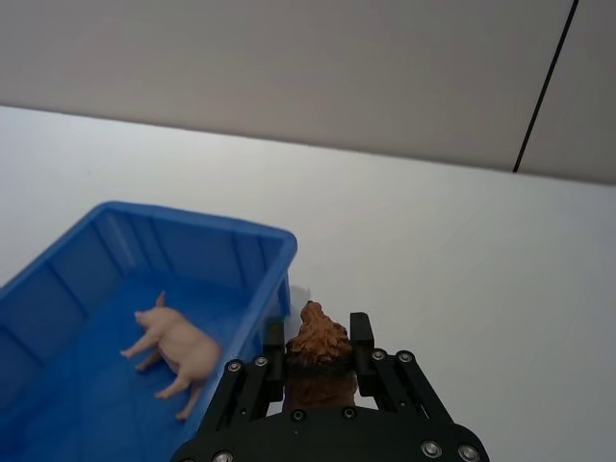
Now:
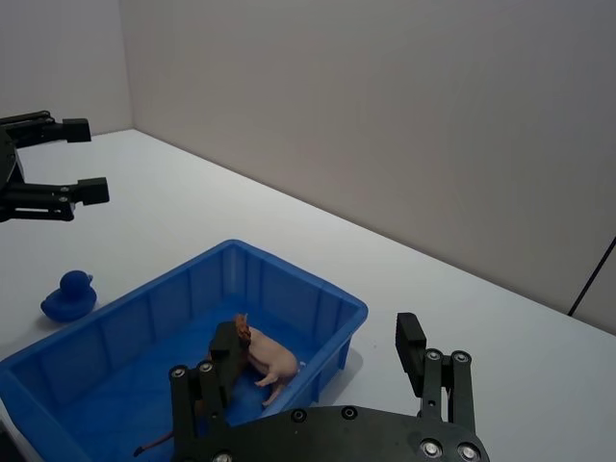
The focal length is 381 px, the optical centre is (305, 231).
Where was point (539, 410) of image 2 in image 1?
[510, 283]
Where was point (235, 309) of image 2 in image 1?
[145, 286]
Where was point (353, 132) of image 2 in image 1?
[226, 25]
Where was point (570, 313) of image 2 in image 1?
[515, 168]
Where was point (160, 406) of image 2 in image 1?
[66, 446]
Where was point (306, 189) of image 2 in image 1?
[197, 116]
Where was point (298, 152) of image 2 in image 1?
[171, 72]
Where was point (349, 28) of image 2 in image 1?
out of view
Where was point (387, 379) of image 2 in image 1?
[343, 307]
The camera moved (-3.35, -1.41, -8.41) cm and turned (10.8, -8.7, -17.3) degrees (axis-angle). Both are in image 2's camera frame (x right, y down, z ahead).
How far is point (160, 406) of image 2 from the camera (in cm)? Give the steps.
Match in image 1: (66, 446)
Lens distortion: small
Corrected for the turn = (66, 446) rotated by (-10.8, 8.7, 17.3) degrees = (57, 446)
Shift in x = 57 - 160 = -103 px
Pixels from centre = 57 - 305 = -248 px
Depth = (focal length * move right - pixels from centre * move ahead) / shift = (381 * (-3.35) - (-248) * (-8.41)) / (-103) = (-1276.35 - 2085.68) / (-103) = -3362.03 / (-103) = 32.6 cm
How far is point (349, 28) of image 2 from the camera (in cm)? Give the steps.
Match in image 1: out of view, so can't triangulate
Depth ~ 53.3 cm
